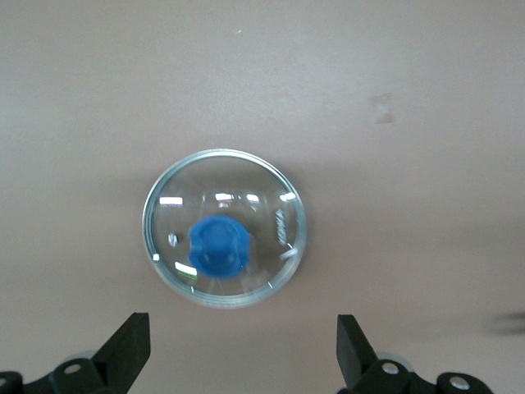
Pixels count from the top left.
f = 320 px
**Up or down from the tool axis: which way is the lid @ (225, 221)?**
Move up.

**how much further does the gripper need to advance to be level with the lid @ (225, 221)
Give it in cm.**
Estimated 14.1cm.

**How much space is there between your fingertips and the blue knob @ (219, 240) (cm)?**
Around 14.2cm, I'd say.

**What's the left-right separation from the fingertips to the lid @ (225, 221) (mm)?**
About 28mm to the left.

